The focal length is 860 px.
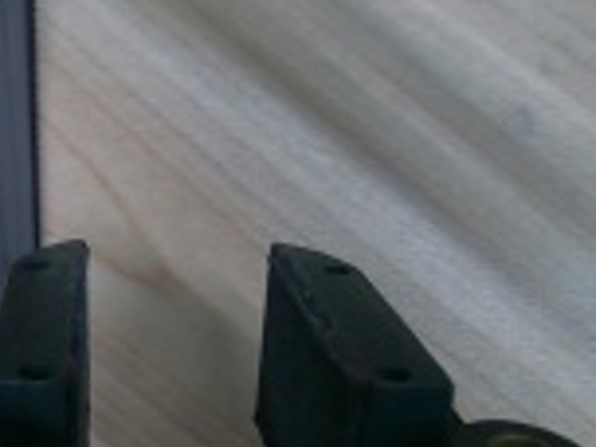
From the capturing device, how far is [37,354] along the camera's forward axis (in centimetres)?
7.1

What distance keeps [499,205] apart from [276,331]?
46mm

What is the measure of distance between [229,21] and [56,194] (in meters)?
0.034

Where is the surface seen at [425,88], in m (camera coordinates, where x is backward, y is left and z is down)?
(-0.126, -0.016, -0.018)

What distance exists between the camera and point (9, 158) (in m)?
0.110

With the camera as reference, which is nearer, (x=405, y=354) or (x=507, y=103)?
(x=405, y=354)

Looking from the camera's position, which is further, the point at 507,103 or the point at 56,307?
the point at 507,103

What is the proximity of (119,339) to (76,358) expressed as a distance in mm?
38

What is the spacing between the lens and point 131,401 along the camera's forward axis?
0.371ft

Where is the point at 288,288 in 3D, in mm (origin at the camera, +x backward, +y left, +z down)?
(-90, 1, 7)

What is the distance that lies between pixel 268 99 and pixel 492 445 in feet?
0.205

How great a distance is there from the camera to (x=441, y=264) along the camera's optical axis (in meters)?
0.123

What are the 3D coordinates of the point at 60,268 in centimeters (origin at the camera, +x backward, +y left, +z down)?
(-8.7, 2.5, 0.5)

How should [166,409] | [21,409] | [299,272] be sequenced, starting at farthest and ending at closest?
[166,409]
[299,272]
[21,409]

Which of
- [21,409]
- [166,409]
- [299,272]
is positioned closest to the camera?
[21,409]

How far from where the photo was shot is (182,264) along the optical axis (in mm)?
117

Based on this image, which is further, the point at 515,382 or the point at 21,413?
the point at 515,382

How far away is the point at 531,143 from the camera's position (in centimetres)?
12.7

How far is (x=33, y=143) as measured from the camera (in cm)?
11.2

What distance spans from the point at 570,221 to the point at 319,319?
56 millimetres

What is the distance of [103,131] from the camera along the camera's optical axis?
0.116m

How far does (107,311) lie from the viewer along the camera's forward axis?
0.114 metres
